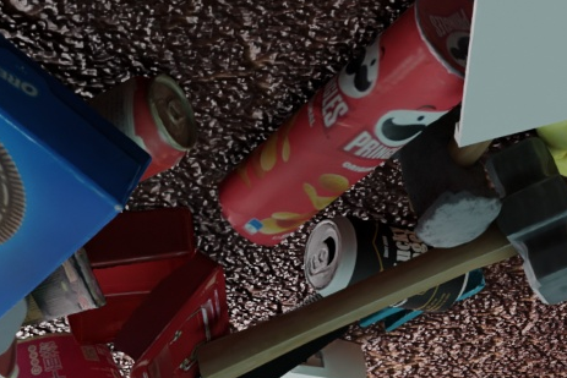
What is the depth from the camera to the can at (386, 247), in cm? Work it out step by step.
Opposite edges: (303, 255), (469, 281)
Real size parallel to the image plane: about 14.5 cm
Size in the image = sqrt((469 - 303)^2 + (281 - 255)^2) = 168 px
Focal length: about 1120 px
Depth = focal length * real size / size in the image = 1120 * 14.5 / 168 = 96.7 cm
